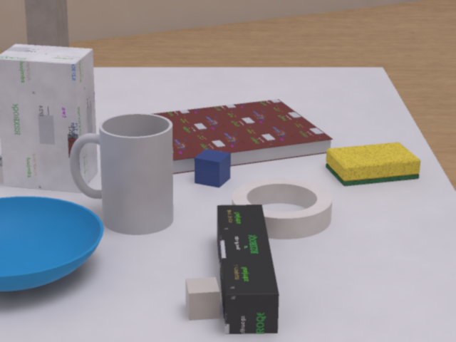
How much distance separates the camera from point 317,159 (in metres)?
1.277

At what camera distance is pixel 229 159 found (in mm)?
1205

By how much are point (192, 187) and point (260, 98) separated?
344 mm

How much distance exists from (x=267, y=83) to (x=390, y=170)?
406mm

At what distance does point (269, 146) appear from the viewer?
1.265 m

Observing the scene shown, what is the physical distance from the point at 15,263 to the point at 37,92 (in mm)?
223

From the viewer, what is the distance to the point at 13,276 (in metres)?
0.907

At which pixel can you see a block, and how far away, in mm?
[202, 298], 906 mm

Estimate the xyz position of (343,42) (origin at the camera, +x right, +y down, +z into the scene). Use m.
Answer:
(0.525, -0.583, 4.658)

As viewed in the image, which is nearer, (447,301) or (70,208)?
(447,301)

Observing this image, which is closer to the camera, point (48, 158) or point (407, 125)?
point (48, 158)

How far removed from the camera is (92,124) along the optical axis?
1191 mm

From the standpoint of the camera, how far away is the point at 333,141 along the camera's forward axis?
1.336 m

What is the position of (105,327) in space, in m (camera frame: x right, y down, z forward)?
(-0.107, 0.137, 0.901)

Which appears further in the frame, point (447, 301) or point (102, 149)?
point (102, 149)

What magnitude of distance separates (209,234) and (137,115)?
149 mm

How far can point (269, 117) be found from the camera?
1366mm

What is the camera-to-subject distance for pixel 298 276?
99.2 cm
